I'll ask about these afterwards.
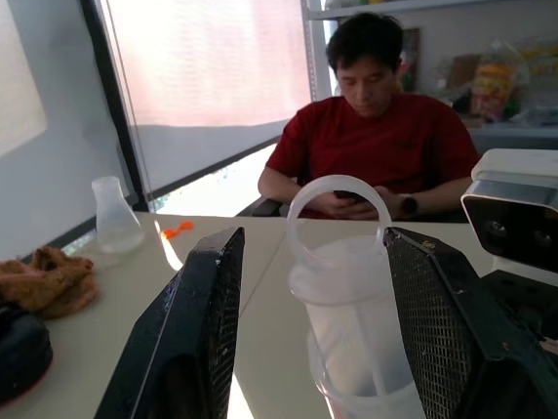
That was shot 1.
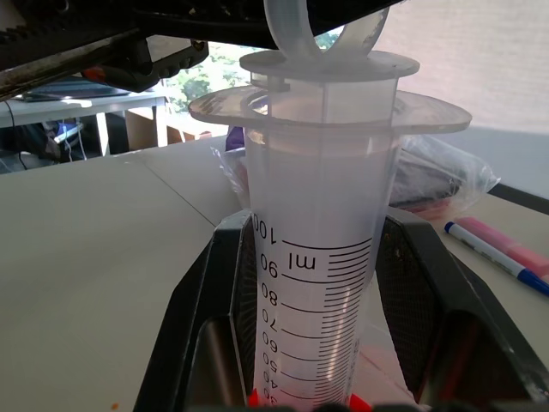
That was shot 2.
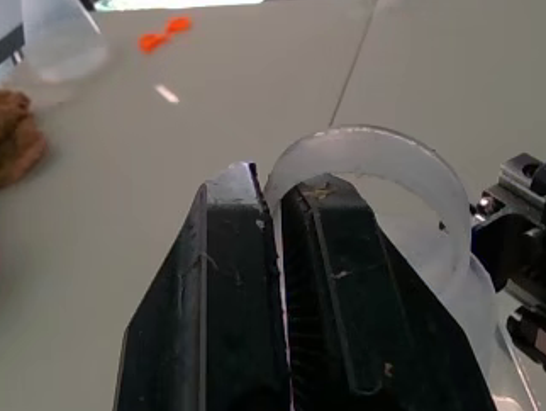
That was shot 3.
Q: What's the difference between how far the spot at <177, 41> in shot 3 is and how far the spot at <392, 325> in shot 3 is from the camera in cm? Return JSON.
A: {"estimate_cm": 62.9}
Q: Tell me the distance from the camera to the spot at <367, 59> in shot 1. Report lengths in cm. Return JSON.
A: {"estimate_cm": 101.1}
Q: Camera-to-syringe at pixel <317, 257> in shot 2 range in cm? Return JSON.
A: {"estimate_cm": 7.9}
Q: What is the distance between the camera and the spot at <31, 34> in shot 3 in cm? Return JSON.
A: {"estimate_cm": 65.3}
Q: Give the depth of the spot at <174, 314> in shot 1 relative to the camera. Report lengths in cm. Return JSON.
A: {"estimate_cm": 6.4}
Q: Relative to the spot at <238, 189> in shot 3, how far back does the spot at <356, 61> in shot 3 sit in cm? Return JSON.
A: {"estimate_cm": 51.2}
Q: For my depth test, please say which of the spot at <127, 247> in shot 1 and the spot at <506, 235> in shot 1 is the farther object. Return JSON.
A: {"estimate": "spot at <127, 247> in shot 1"}
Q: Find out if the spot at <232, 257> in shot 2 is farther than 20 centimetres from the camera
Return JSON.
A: {"estimate": false}
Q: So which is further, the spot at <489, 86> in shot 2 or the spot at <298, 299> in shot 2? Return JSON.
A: {"estimate": "spot at <489, 86> in shot 2"}
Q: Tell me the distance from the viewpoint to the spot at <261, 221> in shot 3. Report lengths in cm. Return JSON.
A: {"estimate_cm": 7.7}
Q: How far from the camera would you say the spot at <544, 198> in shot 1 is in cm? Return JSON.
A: {"estimate_cm": 14.4}
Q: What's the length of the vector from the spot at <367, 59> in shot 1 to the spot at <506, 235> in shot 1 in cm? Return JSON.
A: {"estimate_cm": 94.7}
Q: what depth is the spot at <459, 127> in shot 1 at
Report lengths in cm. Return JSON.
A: {"estimate_cm": 107.7}
